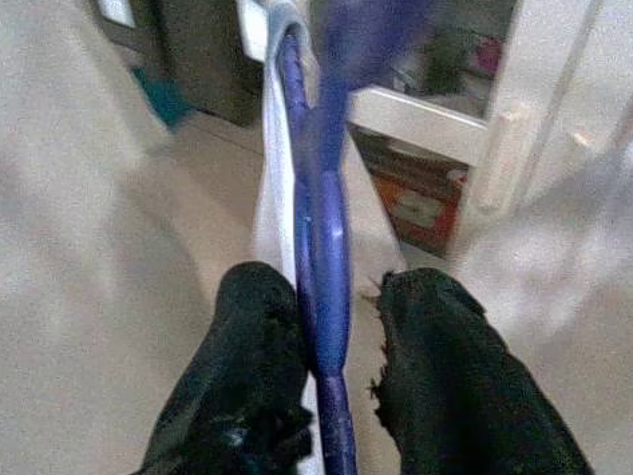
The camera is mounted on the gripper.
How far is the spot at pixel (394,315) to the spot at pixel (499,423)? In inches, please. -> 1 in
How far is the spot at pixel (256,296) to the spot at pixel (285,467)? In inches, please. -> 1 in
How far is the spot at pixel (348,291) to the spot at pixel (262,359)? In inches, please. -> 1 in
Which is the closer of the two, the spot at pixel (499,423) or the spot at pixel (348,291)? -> the spot at pixel (499,423)
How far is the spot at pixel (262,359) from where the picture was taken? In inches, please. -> 3 in
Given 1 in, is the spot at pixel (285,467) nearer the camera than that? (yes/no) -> no
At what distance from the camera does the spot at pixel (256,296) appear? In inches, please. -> 3 in
